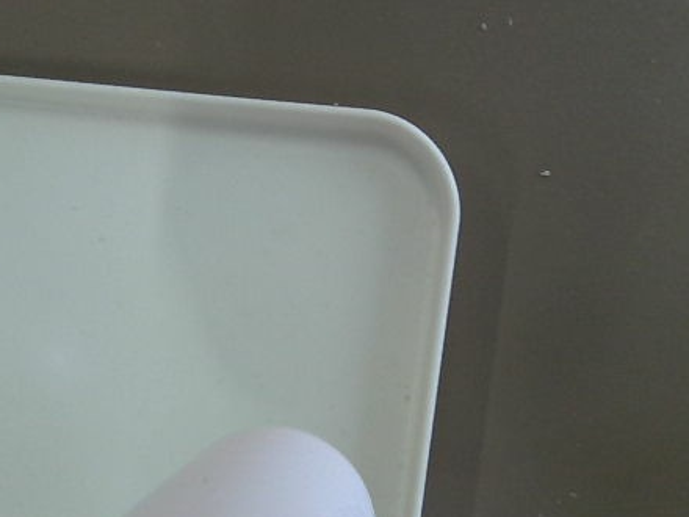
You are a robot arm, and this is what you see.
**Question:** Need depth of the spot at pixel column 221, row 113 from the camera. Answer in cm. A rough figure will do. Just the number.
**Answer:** 26

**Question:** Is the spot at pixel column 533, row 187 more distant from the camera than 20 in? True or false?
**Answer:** False.

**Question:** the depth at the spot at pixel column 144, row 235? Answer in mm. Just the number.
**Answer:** 277

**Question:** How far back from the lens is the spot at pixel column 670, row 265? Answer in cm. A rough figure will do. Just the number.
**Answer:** 24

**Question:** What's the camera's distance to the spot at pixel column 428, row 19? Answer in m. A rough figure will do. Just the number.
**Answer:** 0.25

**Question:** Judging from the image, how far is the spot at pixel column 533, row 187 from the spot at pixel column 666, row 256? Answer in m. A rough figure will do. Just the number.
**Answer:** 0.05

